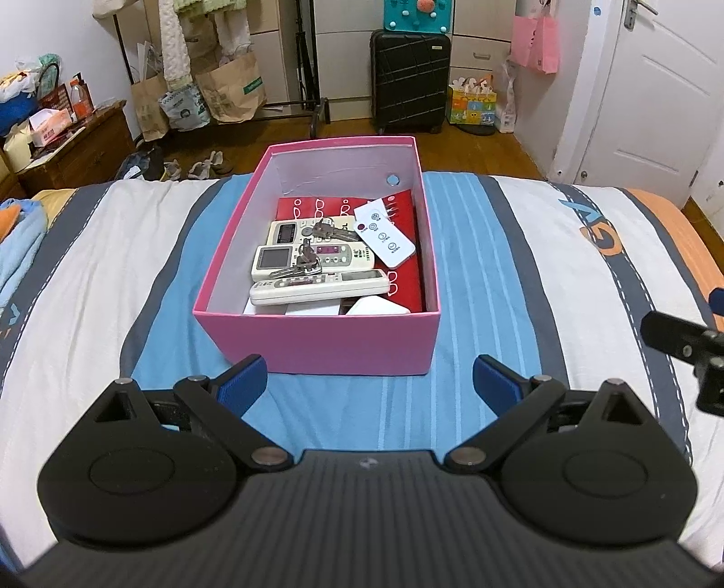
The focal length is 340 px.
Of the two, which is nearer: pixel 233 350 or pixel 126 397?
pixel 126 397

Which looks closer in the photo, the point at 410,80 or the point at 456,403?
the point at 456,403

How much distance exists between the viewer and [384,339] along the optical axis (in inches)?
10.74

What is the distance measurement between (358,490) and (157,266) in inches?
19.33

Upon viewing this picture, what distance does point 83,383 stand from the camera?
308 mm

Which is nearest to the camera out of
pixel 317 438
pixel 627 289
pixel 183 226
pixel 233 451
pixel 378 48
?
pixel 233 451

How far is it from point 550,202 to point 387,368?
0.398 m

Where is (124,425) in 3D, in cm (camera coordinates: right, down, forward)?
(-5.5, 3.2, 5.8)

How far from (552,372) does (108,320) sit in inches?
21.71

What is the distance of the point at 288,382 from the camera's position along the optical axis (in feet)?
1.070

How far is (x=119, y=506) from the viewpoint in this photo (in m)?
0.038

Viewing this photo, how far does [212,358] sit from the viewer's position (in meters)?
0.342

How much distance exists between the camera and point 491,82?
1423 millimetres

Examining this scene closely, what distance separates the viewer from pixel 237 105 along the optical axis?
4.045ft

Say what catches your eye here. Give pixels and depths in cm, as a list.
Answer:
- smaller white remote (384, 238): 39.5 cm
- pink box (326, 344): 28.1 cm
- striped bedspread (452, 253): 41.8 cm
- red booklet (407, 272): 36.9 cm

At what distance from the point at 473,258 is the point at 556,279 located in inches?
4.40

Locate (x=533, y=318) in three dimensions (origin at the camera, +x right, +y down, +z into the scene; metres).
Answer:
(0.187, 0.038, 0.347)

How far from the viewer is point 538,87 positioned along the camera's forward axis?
120.1cm
